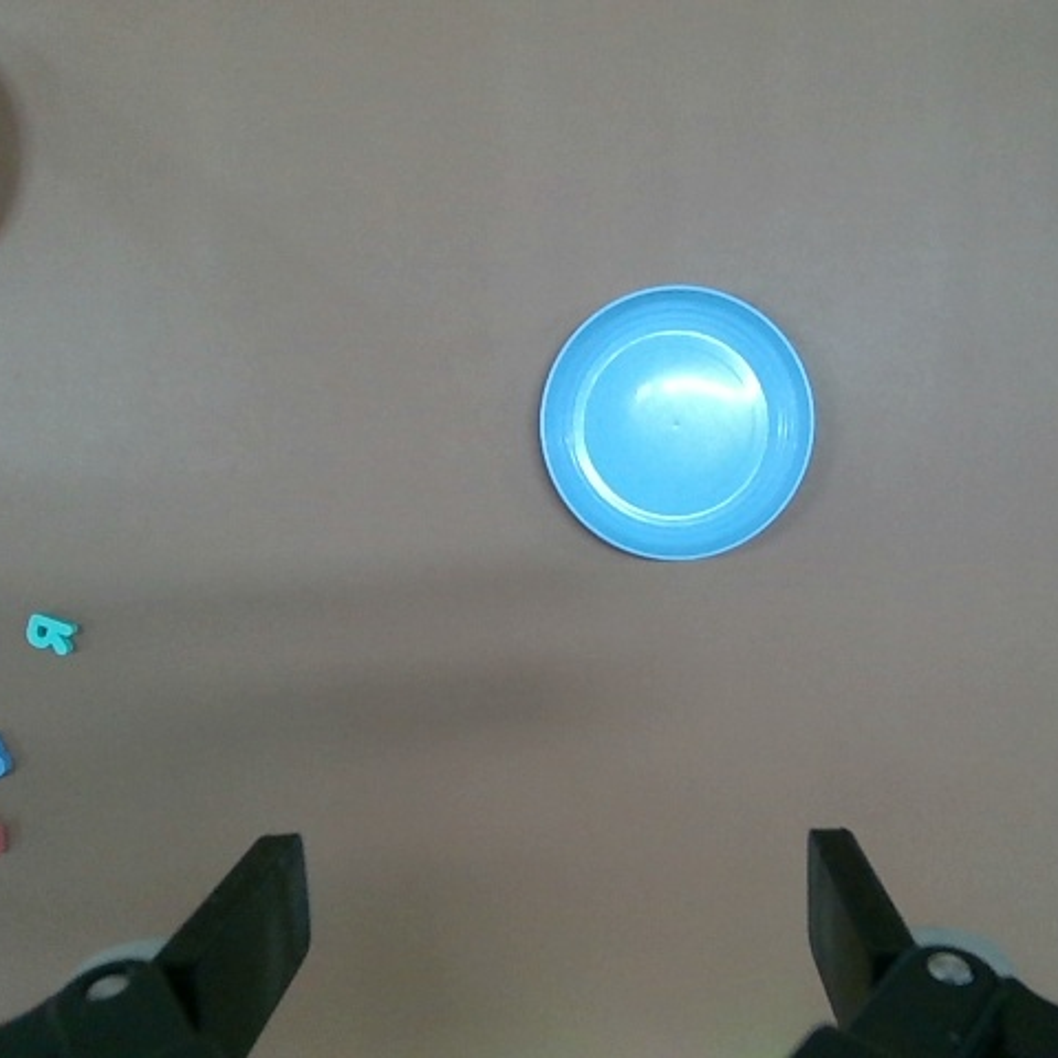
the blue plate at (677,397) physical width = 19.6 cm
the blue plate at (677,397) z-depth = 63.1 cm
